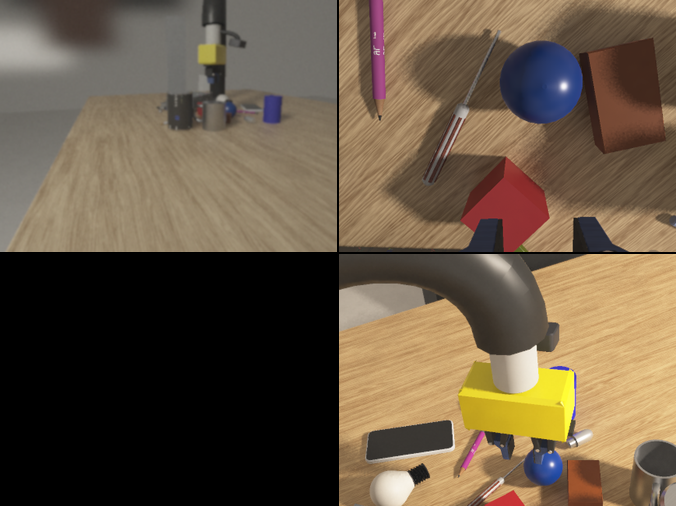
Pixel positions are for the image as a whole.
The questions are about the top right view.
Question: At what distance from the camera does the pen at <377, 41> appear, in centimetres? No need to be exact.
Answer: about 22 centimetres

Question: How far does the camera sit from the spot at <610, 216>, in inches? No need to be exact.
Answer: about 10 inches

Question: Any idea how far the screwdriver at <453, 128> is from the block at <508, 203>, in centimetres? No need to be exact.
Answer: about 7 centimetres

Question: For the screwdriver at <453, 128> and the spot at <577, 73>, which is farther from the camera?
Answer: the screwdriver at <453, 128>

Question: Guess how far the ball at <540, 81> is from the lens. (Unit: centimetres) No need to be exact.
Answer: about 17 centimetres

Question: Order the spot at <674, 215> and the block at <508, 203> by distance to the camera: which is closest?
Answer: the block at <508, 203>

